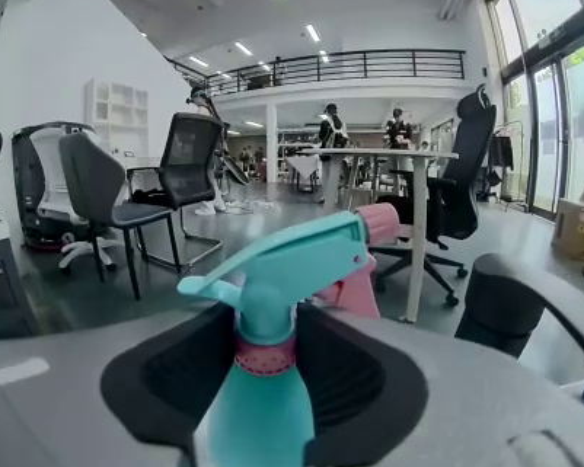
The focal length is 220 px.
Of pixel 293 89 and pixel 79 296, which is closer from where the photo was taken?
pixel 79 296

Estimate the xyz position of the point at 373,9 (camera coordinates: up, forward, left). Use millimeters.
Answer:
(5535, 3778, -2292)

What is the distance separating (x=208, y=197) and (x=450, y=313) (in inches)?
62.44

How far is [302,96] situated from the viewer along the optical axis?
4891 millimetres

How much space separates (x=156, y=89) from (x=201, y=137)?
3038mm

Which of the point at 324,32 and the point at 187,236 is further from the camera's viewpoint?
the point at 324,32

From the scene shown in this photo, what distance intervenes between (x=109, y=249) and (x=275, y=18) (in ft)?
23.018

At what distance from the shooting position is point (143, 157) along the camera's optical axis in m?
2.857

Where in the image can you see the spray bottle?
(257,413)

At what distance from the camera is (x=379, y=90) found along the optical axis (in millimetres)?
4366

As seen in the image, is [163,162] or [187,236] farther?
[187,236]

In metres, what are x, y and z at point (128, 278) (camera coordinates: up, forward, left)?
(-0.295, 1.094, 0.944)

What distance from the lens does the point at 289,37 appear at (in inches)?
205.70

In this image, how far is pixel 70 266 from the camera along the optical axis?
41.38 inches

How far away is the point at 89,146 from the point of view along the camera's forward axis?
0.592 metres

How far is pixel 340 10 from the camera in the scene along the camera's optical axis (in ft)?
13.504

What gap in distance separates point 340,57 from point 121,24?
16.784 ft

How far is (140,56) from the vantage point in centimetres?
236.9
